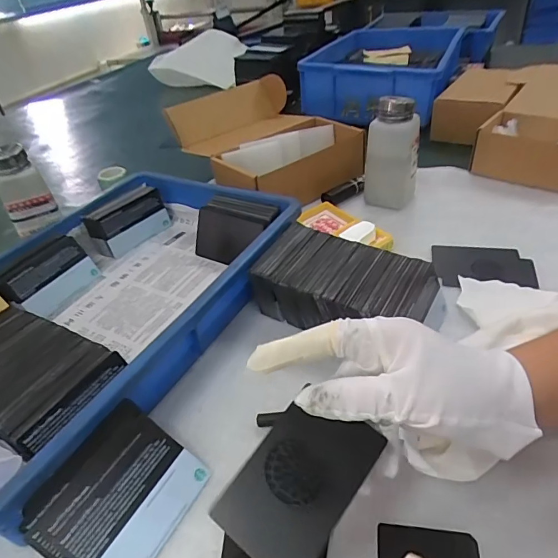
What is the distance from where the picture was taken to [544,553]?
24.2 centimetres

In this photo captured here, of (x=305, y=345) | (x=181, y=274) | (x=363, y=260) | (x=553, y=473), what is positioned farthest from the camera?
(x=181, y=274)

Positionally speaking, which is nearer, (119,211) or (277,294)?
(277,294)

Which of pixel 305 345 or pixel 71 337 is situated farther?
pixel 71 337

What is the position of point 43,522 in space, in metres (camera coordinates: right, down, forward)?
(-0.135, 0.139, 0.246)

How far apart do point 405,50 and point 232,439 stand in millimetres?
842

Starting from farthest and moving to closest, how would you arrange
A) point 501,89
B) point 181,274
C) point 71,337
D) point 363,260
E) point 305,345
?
1. point 501,89
2. point 181,274
3. point 363,260
4. point 71,337
5. point 305,345

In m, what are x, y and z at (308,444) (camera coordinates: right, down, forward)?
(0.016, 0.088, 0.229)

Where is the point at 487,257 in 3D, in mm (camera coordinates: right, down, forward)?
(215, -23, 444)

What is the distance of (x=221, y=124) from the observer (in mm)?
623

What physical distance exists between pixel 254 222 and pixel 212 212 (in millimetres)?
55

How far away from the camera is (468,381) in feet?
0.742

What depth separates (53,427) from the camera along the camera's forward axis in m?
0.286

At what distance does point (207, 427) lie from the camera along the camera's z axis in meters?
0.323

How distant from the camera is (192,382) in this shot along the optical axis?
35.7cm

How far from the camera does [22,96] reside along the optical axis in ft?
5.151

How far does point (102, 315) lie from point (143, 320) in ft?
0.151

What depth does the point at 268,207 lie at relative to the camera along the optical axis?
45.5cm

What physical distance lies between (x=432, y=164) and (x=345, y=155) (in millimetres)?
136

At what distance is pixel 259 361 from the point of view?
0.828 feet

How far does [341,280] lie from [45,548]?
268 mm

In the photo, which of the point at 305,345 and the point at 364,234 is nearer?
the point at 305,345

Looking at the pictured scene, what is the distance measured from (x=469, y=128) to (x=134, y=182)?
49.7 cm
